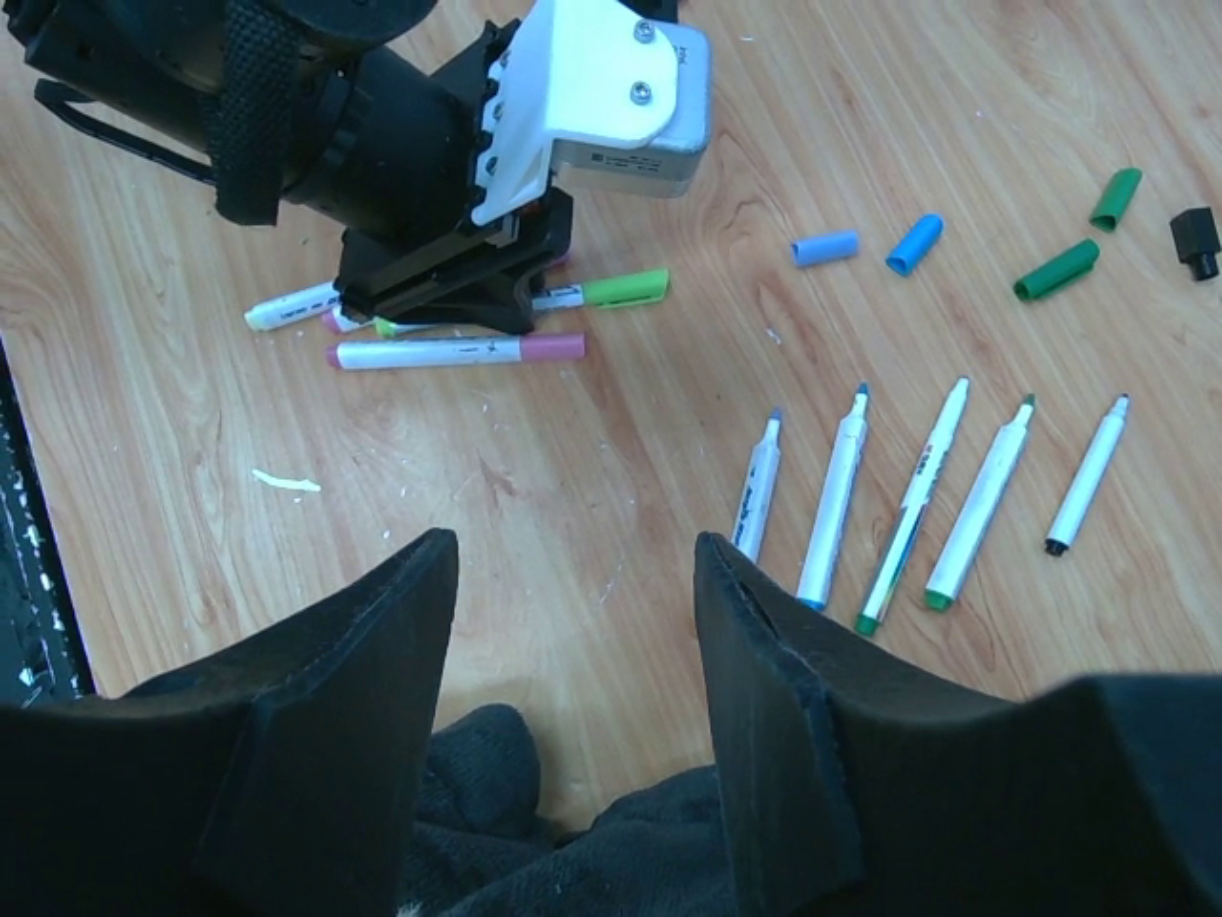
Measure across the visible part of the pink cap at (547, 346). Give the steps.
Actual size ≈ 3.0 cm
Edge pixels: (522, 346), (585, 346)
Size in the image = 585 - 522 = 63 px
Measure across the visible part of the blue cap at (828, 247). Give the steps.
Actual size ≈ 3.3 cm
Edge pixels: (792, 255), (858, 242)
Size in the image = √((858 - 792)² + (255 - 242)²) = 67 px
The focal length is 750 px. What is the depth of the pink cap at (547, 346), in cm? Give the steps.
Distance from the camera = focal length · actual size / size in the image = 750 · 3.0 / 63 = 35.7 cm
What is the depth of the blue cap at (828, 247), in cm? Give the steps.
Distance from the camera = focal length · actual size / size in the image = 750 · 3.3 / 67 = 36.9 cm
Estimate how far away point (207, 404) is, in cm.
35.7
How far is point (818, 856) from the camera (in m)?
0.067
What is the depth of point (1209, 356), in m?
0.354
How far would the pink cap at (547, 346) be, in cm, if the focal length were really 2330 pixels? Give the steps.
Distance from the camera = focal length · actual size / size in the image = 2330 · 3.0 / 63 = 111.0 cm
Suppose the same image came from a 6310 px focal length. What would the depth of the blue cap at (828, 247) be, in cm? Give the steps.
Distance from the camera = focal length · actual size / size in the image = 6310 · 3.3 / 67 = 310.8 cm
